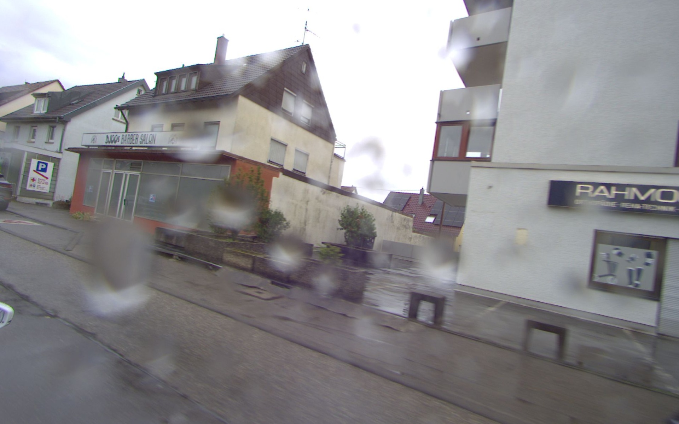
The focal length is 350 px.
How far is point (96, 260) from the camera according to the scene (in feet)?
25.1

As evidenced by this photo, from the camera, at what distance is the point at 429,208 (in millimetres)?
46067

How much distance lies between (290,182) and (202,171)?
343cm

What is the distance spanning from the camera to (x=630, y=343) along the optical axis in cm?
775

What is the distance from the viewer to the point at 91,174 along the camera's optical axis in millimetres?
17982

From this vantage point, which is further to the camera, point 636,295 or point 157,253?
point 157,253

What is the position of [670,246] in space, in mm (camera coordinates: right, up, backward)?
(7206, -528, -7625)

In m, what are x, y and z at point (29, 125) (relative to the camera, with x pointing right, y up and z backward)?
(-24.30, 7.25, -27.27)

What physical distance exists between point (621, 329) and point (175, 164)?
1524 centimetres

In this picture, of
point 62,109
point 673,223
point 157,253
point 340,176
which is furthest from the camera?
point 62,109

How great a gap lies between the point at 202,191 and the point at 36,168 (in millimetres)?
18532

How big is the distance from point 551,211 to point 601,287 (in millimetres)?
2005

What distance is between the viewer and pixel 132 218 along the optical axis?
1542 cm

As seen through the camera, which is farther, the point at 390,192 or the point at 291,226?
the point at 390,192

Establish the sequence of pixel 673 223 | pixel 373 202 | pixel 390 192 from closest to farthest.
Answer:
pixel 673 223 → pixel 373 202 → pixel 390 192

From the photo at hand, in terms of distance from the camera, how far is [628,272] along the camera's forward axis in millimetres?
8002

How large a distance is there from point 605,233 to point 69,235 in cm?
1530

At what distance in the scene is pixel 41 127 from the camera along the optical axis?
2629 cm

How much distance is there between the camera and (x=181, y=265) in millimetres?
8337

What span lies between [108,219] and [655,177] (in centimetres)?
1860

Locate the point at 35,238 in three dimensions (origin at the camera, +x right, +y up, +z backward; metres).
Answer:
(-8.43, -0.45, -9.63)

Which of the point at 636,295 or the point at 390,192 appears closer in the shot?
the point at 636,295

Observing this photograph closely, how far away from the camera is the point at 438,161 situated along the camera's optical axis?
1342cm
